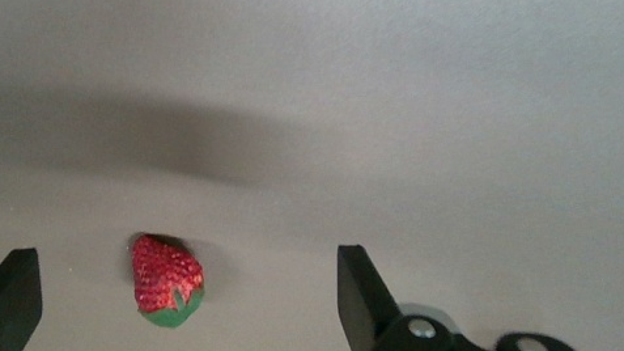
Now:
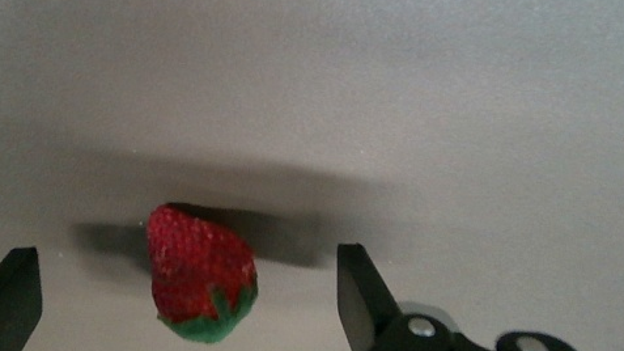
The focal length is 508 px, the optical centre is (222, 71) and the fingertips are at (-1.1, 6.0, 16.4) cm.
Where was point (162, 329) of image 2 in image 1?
[140, 319]
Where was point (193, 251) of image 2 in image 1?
[163, 266]
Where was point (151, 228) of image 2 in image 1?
[134, 251]
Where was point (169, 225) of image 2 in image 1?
[147, 250]
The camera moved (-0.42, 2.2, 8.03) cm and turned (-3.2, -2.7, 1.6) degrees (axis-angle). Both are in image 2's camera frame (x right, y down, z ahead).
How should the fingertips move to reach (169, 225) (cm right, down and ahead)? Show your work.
In image 1: (147, 250)
Lens distortion: small, but the parallax is too slight for a reliable depth
Depth ≈ 14.4 cm
Right of the camera = (x − centre x) × depth / focal length = (169 − 222) × 14.4 / 508 = -1.5 cm
Down from the camera = (y − centre y) × depth / focal length = (225 − 71) × 14.4 / 508 = 4.4 cm
From the fingertips = (right, down, depth) − fingertips = (-1.5, 4.4, 14.4) − (-1.1, 6.0, 16.4) = (-0.4, -1.6, -2.0) cm
Between the fingers? no
